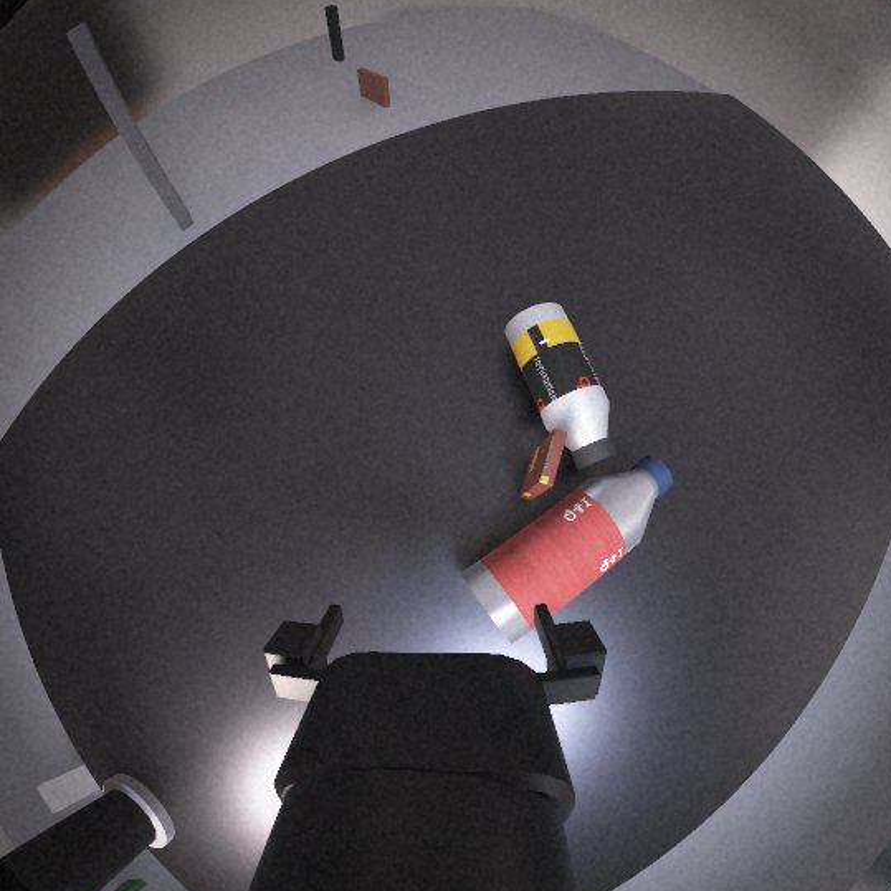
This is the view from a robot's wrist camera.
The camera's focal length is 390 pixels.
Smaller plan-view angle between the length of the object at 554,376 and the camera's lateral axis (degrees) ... 72°
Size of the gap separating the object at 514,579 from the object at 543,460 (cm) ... 1.2 cm
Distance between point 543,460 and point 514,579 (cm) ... 7.2 cm
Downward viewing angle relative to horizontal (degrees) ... 75°
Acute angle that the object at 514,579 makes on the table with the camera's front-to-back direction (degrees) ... 56°
